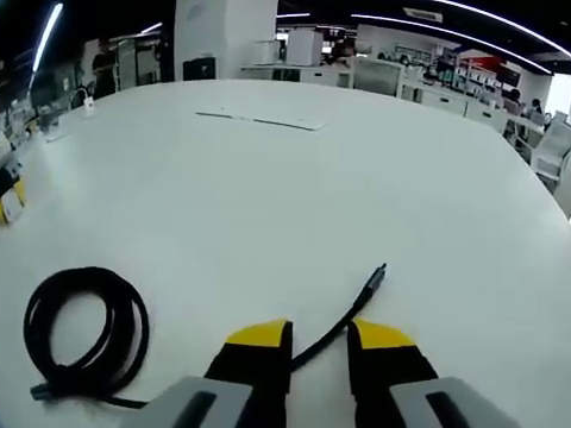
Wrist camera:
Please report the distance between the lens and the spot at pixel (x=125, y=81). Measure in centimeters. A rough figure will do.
451
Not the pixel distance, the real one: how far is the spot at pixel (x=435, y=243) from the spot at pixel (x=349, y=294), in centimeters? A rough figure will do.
9
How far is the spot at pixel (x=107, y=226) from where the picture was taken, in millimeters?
196
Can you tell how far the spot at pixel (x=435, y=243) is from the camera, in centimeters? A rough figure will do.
18
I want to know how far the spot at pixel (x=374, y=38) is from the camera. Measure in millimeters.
4621
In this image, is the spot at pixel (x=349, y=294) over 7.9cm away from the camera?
Yep
